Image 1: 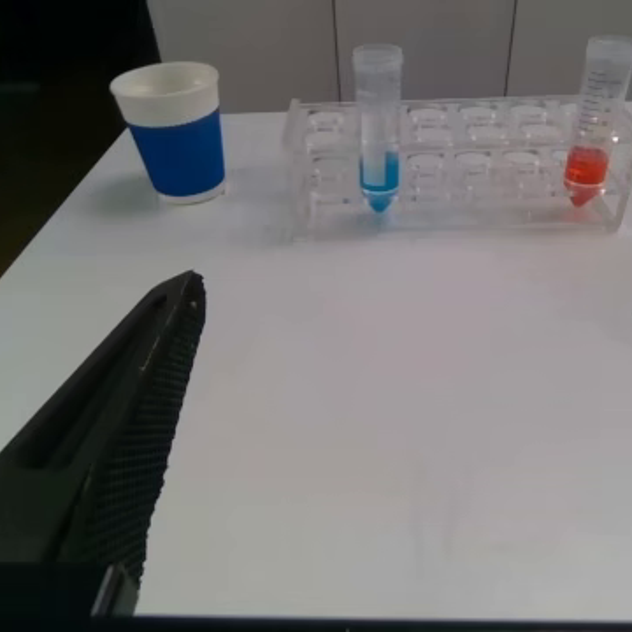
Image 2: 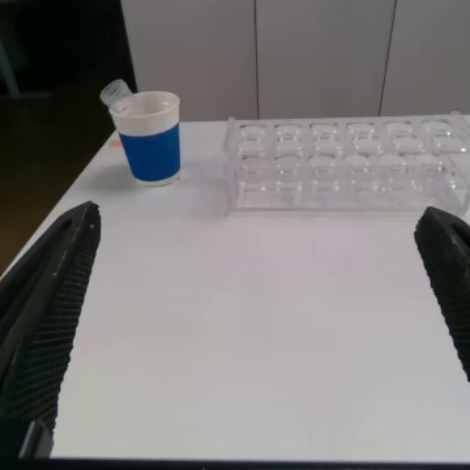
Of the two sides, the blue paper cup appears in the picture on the left.
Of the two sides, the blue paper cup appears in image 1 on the left.
